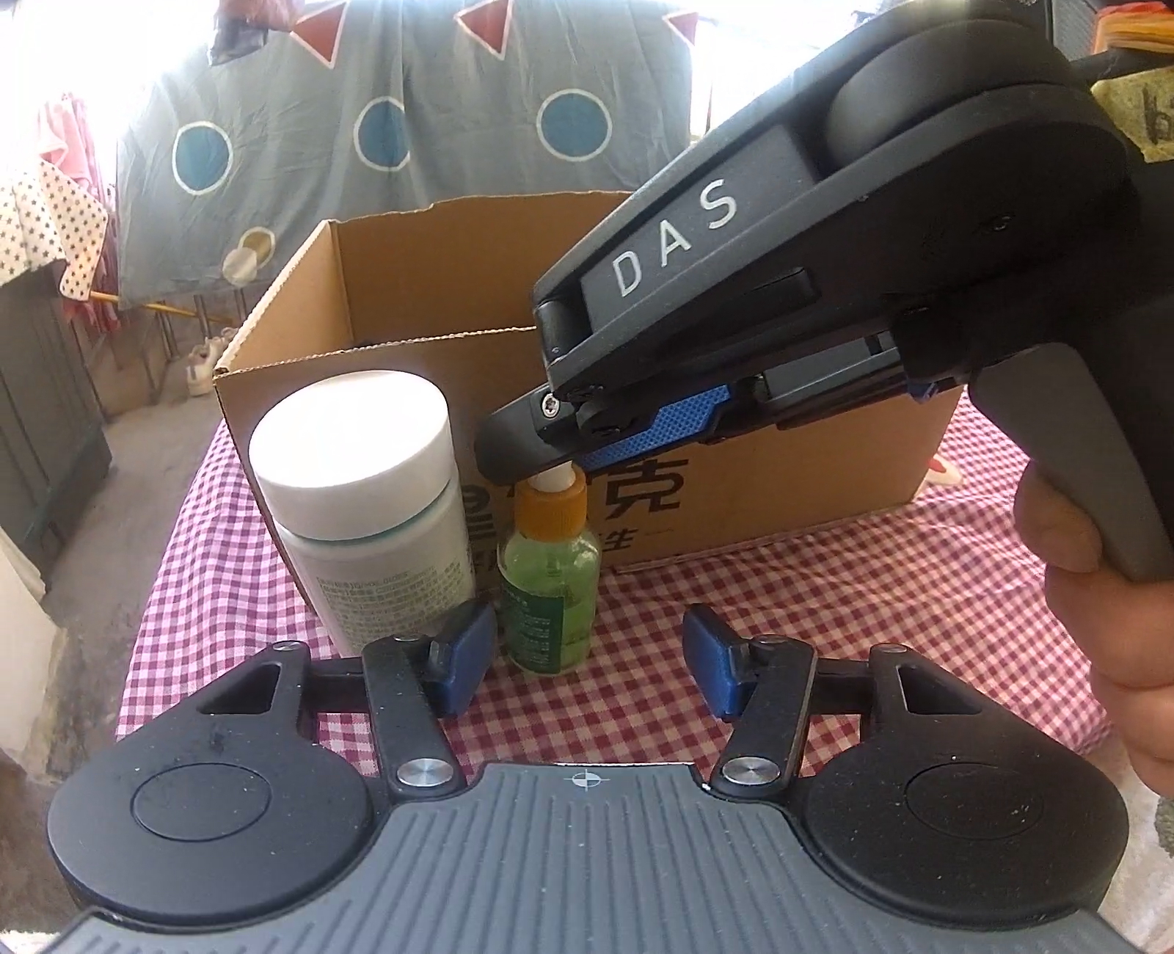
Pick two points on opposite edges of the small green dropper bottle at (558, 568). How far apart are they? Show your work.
Actual size ≈ 2.8 cm
Opposite edges: (499, 568), (599, 568)
Apparent size = 599 − 499 = 100 px
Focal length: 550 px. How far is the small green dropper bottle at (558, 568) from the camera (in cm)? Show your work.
Distance = focal length × actual size / apparent size = 550 × 2.8 / 100 = 15.4 cm
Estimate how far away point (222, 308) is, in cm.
134.9
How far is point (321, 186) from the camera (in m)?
1.197
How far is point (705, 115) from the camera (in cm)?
135.0
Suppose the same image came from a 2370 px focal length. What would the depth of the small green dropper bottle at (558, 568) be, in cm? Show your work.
Distance = focal length × actual size / apparent size = 2370 × 2.8 / 100 = 66.4 cm
